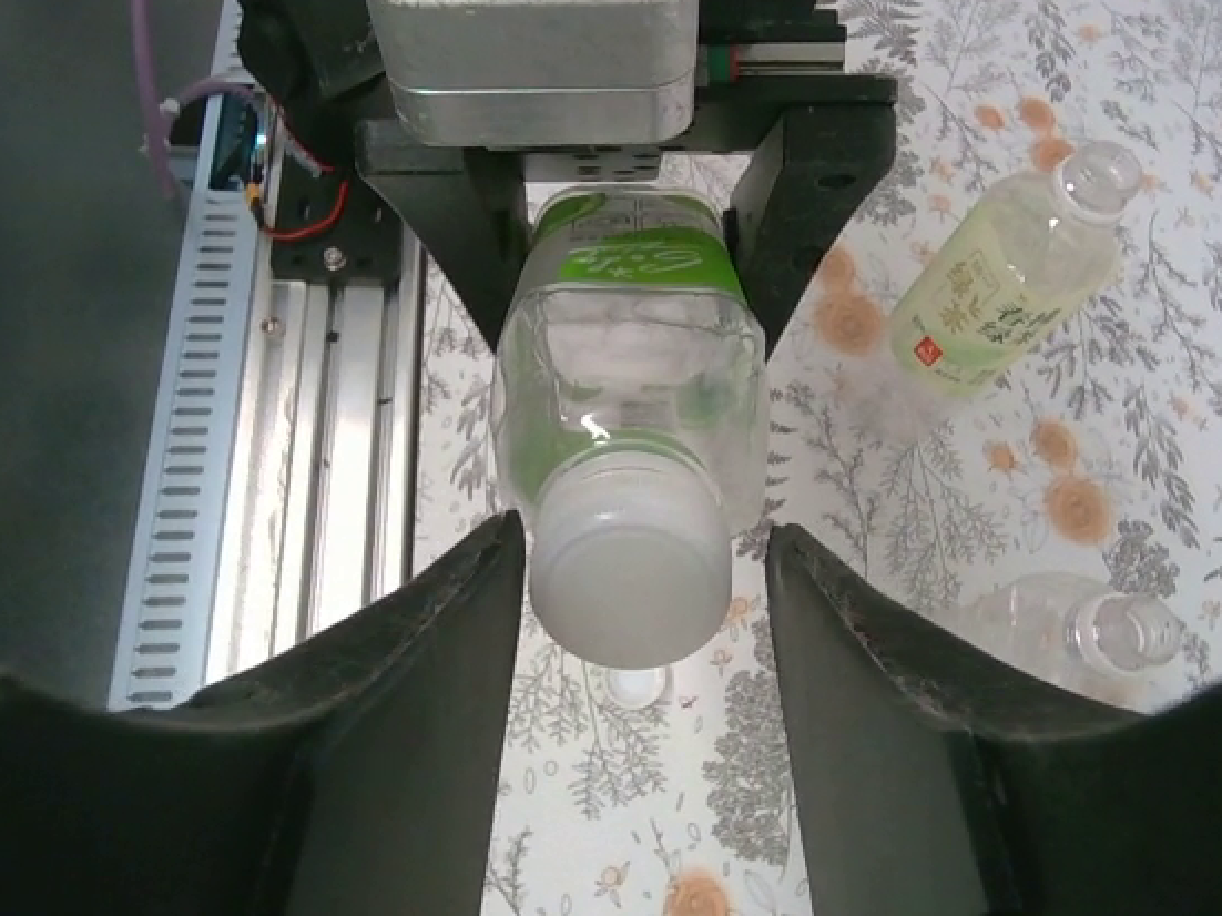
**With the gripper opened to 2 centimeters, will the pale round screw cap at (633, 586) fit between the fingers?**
No

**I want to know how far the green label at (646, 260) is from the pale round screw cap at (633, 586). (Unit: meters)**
~0.082 meters

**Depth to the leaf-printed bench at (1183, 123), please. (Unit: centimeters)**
That's 65.1 centimeters.

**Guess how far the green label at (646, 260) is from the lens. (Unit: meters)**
The camera is 0.189 meters from the green label at (646, 260).

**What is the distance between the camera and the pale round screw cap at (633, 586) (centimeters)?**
Around 13.4 centimeters.

